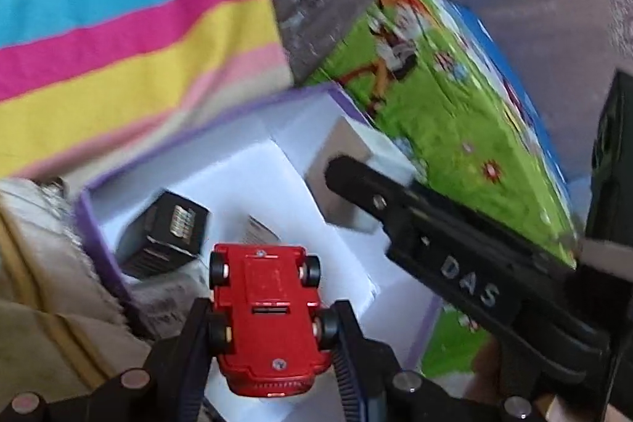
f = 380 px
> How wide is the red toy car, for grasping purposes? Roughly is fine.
about 3 centimetres
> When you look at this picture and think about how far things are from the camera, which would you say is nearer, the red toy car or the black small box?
the red toy car
